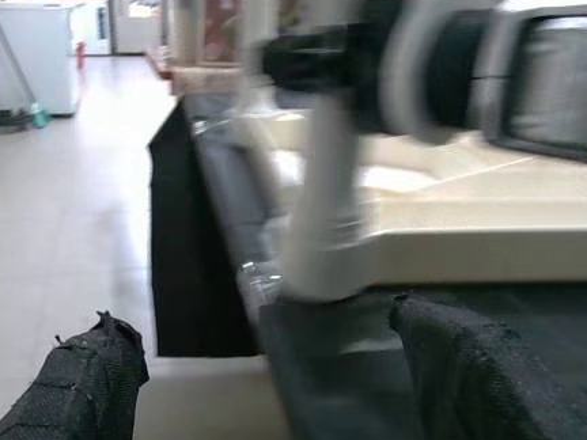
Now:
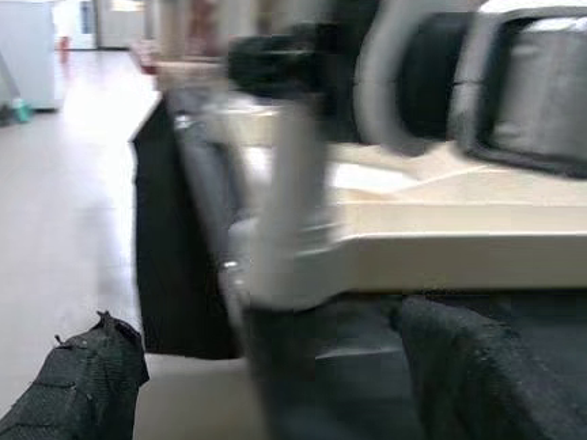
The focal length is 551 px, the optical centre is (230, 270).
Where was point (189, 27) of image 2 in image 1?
[205, 33]
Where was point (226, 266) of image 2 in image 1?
[244, 267]
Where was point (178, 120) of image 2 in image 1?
[195, 125]
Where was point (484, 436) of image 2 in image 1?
on the gripper
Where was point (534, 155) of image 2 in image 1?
moved
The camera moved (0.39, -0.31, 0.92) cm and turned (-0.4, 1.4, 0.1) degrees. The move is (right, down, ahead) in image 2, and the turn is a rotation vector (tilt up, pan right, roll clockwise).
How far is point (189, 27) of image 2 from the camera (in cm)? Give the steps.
Match in image 1: (205, 33)
Lens distortion: small
With the camera's turn undone = (205, 33) rotated by (0.4, -1.4, -0.1) degrees = (191, 28)
Parallax in x = 191 - 189 = 2 px, too small to triangulate
Estimated depth ≈ 109.2 cm
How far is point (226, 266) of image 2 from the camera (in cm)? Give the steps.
Match in image 1: (244, 267)
Lens distortion: small
With the camera's turn undone = (244, 267) rotated by (0.4, -1.4, -0.1) degrees = (231, 263)
Parallax in x = 231 - 226 = 5 px, too small to triangulate
Estimated depth ≈ 35.3 cm
